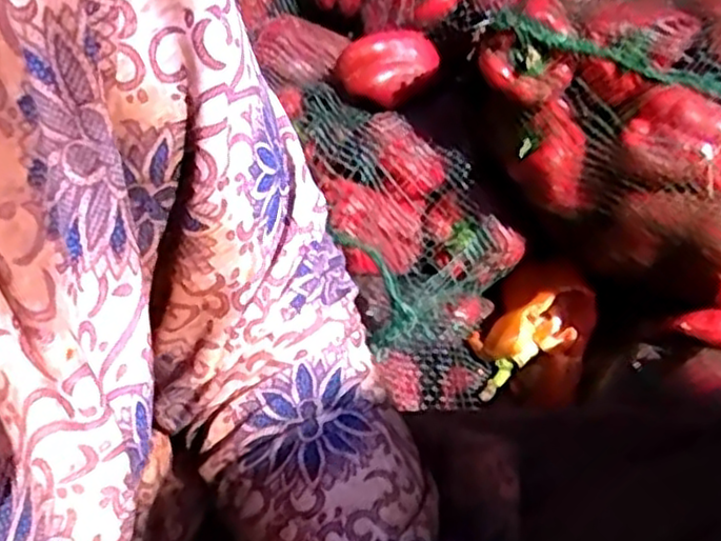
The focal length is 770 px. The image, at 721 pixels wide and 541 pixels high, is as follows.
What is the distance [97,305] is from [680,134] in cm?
49.9

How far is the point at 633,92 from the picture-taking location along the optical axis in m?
0.60

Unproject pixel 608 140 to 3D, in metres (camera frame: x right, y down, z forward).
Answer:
(0.194, -0.102, 0.606)

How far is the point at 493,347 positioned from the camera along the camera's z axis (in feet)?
2.25

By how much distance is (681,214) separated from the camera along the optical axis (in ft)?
1.91

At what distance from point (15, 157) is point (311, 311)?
140 mm

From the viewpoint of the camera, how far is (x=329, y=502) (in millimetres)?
250

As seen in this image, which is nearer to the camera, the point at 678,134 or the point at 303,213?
the point at 303,213

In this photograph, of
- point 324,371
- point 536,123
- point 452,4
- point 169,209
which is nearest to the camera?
point 169,209

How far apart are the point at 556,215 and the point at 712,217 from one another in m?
0.13

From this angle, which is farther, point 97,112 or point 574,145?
point 574,145

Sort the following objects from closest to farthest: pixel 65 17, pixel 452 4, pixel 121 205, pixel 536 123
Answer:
1. pixel 65 17
2. pixel 121 205
3. pixel 536 123
4. pixel 452 4

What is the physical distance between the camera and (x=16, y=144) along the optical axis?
0.523ft

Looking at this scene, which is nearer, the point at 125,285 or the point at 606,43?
the point at 125,285

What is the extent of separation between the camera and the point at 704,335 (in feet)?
1.83

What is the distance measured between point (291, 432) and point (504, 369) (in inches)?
18.27

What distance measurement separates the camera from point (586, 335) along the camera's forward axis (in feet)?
2.30

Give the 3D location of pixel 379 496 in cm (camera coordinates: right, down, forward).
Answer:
(0.6, 7.6, 25.7)

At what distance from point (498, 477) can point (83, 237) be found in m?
0.17

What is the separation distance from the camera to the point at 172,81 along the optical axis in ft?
0.68

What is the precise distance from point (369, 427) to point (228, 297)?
71mm

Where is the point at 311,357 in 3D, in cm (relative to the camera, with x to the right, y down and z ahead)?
(-1.8, 3.1, 27.6)

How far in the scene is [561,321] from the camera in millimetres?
722
